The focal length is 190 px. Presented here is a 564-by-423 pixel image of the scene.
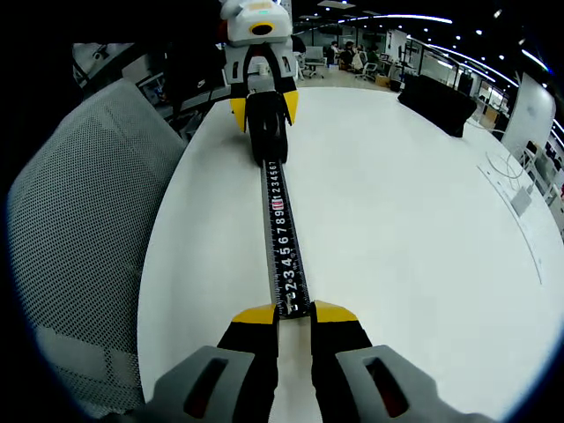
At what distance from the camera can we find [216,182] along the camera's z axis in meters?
0.223

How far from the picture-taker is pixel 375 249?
0.155m

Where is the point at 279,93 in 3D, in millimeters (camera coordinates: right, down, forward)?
(-12, -156, 203)

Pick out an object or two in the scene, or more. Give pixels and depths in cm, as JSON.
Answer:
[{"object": "blade", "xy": [280, 233], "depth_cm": 15.9}]

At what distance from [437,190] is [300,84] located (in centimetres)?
366.1

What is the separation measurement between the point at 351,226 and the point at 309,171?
89 mm

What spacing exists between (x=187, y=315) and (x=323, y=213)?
159 millimetres

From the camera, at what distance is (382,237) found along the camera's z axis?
0.162m

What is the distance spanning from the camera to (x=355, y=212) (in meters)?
0.182

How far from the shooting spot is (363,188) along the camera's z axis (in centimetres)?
20.2

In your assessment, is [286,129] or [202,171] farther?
[286,129]

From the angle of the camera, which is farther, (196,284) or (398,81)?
(398,81)

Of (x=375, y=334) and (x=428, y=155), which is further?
(x=428, y=155)

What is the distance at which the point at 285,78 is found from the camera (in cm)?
19.9

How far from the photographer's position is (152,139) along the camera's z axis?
23.0 cm

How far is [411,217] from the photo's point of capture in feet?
0.570

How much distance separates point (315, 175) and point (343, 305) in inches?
5.81

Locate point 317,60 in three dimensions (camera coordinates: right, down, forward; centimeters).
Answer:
(63.0, -347.4, 307.2)
